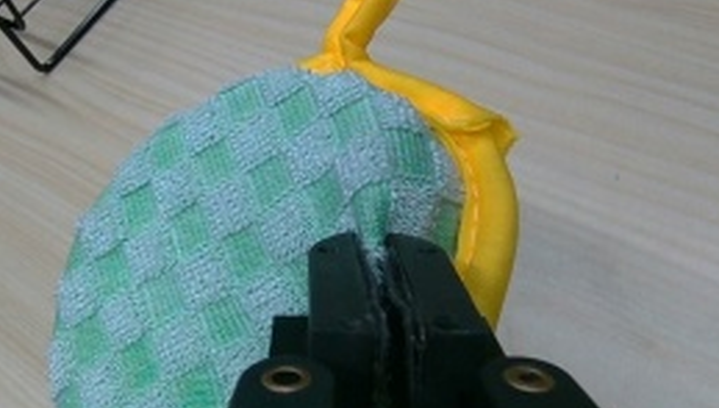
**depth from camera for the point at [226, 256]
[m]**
Approximately 0.128 m.

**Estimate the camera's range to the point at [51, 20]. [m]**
Approximately 0.337 m.

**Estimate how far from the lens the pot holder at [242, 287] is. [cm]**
Approximately 12.1 cm.

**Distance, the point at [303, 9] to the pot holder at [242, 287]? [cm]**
Approximately 22.1 cm.

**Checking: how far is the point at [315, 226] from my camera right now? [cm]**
Approximately 12.2 cm.

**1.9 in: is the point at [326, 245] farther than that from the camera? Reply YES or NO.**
YES.

